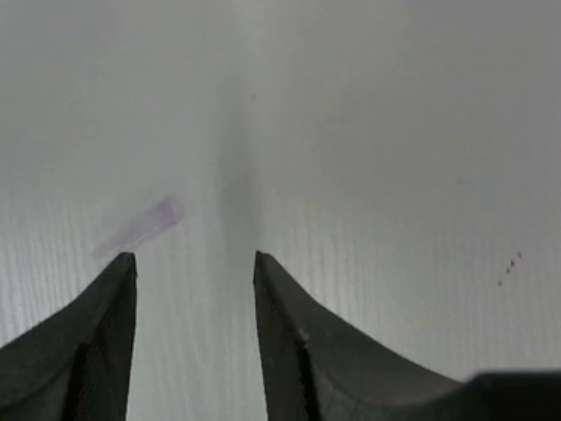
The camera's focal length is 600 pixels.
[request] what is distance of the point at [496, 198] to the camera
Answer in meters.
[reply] 0.227 meters
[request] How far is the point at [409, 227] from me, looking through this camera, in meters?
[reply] 0.224 meters
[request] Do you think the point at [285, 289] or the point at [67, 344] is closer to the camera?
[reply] The point at [67, 344]
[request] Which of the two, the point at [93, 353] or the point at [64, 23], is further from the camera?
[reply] The point at [64, 23]
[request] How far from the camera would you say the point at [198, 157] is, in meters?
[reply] 0.214 meters
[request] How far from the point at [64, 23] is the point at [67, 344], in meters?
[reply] 0.153 meters
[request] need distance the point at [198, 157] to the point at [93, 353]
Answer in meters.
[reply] 0.130 meters
